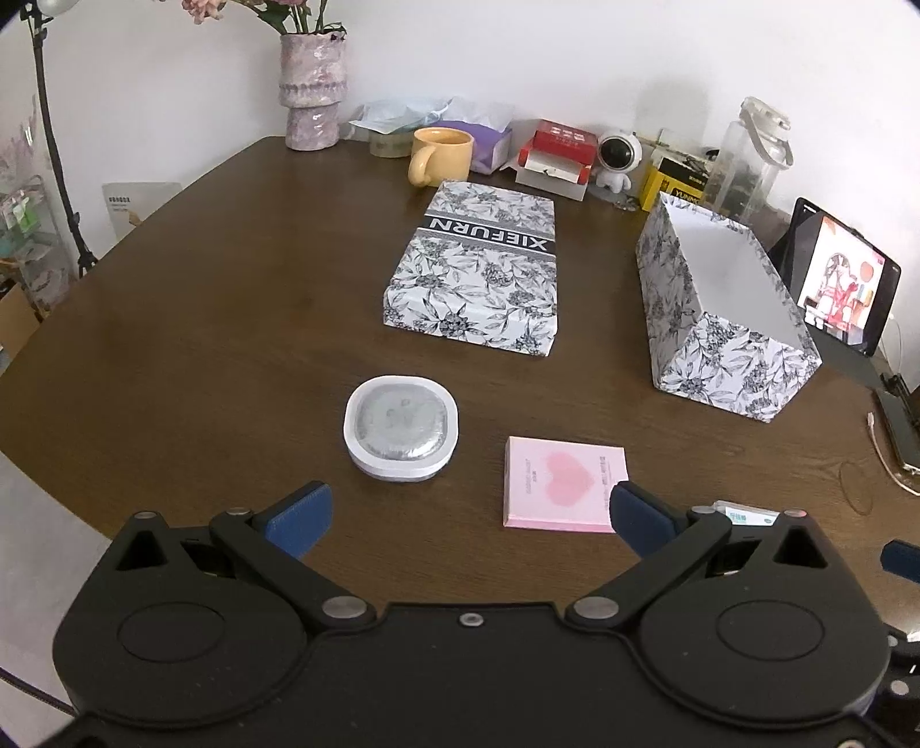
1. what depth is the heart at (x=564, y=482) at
0.298 metres.
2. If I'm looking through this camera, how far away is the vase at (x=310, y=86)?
0.581 metres.
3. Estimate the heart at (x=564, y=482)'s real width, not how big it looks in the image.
0.037 metres.
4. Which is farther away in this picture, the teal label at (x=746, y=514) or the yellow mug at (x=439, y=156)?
The yellow mug.
